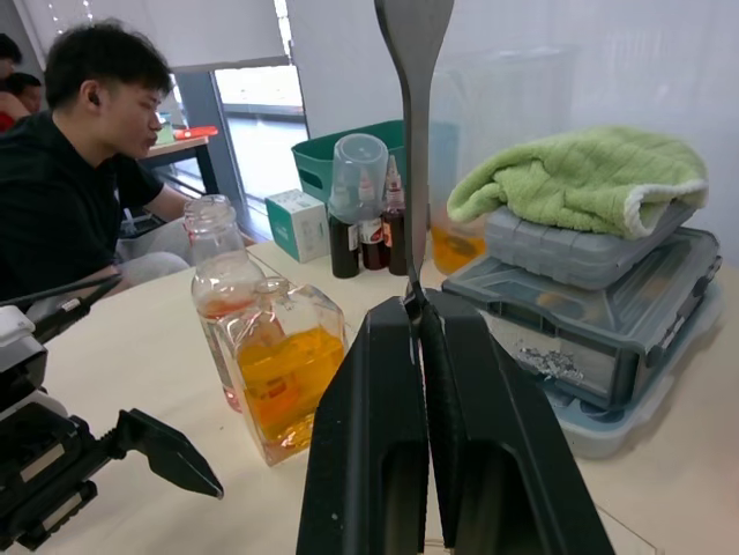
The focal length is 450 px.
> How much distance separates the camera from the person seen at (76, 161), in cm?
~90.0 centimeters
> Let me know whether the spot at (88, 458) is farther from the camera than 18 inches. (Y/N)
N
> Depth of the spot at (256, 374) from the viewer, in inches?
~12.7 inches
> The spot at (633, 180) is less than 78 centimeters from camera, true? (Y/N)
Y
